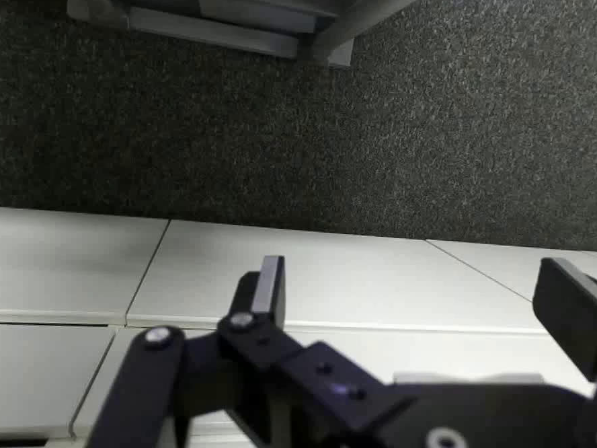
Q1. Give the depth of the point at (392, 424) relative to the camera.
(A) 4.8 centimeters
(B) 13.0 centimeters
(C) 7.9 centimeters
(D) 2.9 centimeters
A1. (C) 7.9 centimeters

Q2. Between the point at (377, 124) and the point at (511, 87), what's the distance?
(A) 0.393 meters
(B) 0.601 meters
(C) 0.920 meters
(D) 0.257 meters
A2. (D) 0.257 meters

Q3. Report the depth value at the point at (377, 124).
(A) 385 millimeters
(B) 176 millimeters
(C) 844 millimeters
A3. (C) 844 millimeters

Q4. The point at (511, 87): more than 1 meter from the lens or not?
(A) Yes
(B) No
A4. (B) No

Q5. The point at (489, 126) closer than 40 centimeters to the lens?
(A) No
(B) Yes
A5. (A) No

